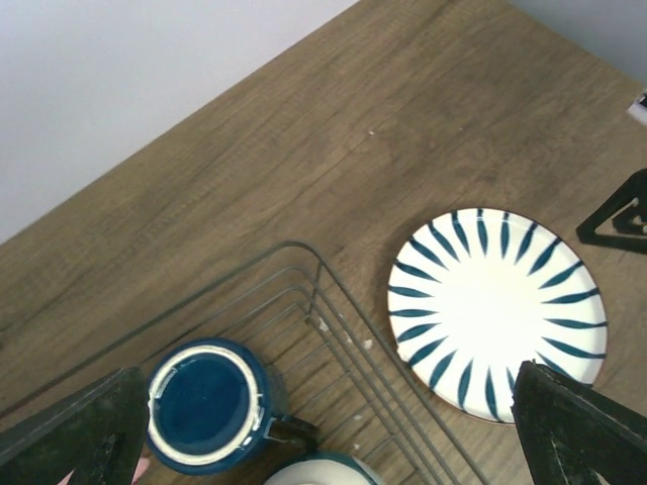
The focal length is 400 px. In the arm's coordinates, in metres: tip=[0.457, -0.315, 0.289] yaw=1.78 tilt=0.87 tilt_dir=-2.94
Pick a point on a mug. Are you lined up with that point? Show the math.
Mug: at (216, 401)
Spot straight below the gripper: (329, 419)
Offset right in the picture ≈ -0.071 m
Offset up in the picture ≈ 0.008 m
Picture right, in the arm's axes = (cos(yaw), sin(yaw)) = (cos(1.78), sin(1.78)) = (-0.208, 0.978)
Picture up, in the arm's axes = (-sin(yaw), cos(yaw)) = (-0.978, -0.208)
Move = offset right × picture right + offset up × picture up = -0.071 × (-0.208, 0.978) + 0.008 × (-0.978, -0.208) = (0.007, -0.071) m
New position = tip + move = (0.457, -0.315) + (0.007, -0.071) = (0.464, -0.386) m
Distance to move = √(0.007² + (-0.071)²) = 0.071 m
Lined up (within 0.02 m)? 0.071 ≥ 0.02, so no
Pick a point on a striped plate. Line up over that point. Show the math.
Striped plate: at (490, 293)
Spot straight below the gripper: (329, 419)
Offset right in the picture ≈ 0.156 m
Offset up in the picture ≈ 0.109 m
Picture right, in the arm's axes = (cos(yaw), sin(yaw)) = (cos(1.78), sin(1.78)) = (-0.208, 0.978)
Picture up, in the arm's axes = (-sin(yaw), cos(yaw)) = (-0.978, -0.208)
Move = offset right × picture right + offset up × picture up = 0.156 × (-0.208, 0.978) + 0.109 × (-0.978, -0.208) = (-0.139, 0.130) m
New position = tip + move = (0.457, -0.315) + (-0.139, 0.130) = (0.318, -0.185) m
Distance to move = √((-0.139)² + 0.130²) = 0.190 m
Already lined up (within 0.02 m)? 0.190 ≥ 0.02, so no
